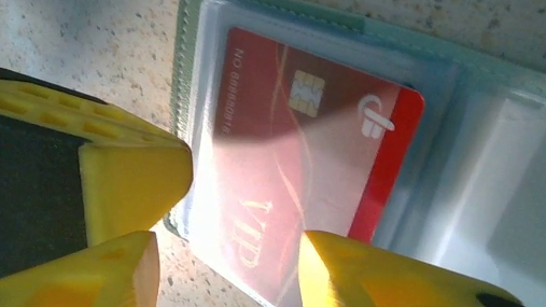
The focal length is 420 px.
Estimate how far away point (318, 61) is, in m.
0.104
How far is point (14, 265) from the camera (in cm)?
9.9
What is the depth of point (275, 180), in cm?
12.3
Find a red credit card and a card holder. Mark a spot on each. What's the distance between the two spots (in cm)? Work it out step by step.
Red credit card: pixel (312, 131), depth ≈ 11.0 cm
Card holder: pixel (473, 209), depth ≈ 9.5 cm
Offset across the image ≈ 3.7 cm
Depth offset = 11.0 - 9.5 = 1.5 cm
Straight-line distance = √(offset across the image² + depth offset²) = √(3.7² + 1.5²) = 4.0 cm
